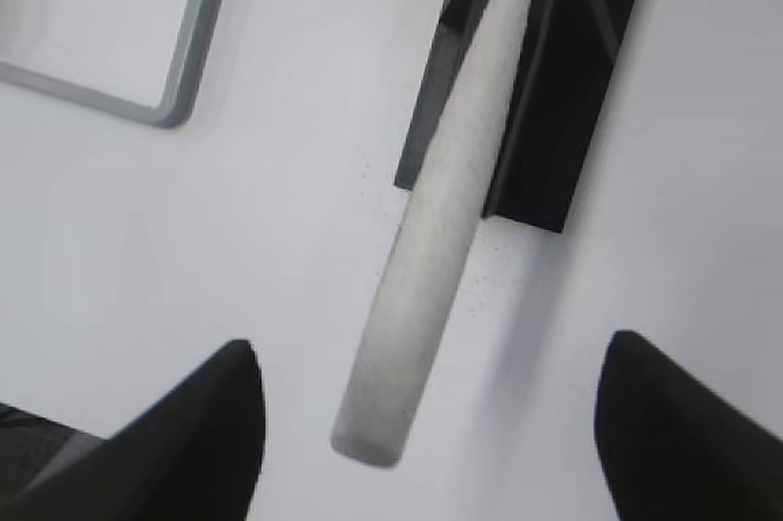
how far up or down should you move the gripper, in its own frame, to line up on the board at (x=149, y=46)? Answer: 31 mm up
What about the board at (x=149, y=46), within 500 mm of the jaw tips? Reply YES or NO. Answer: YES
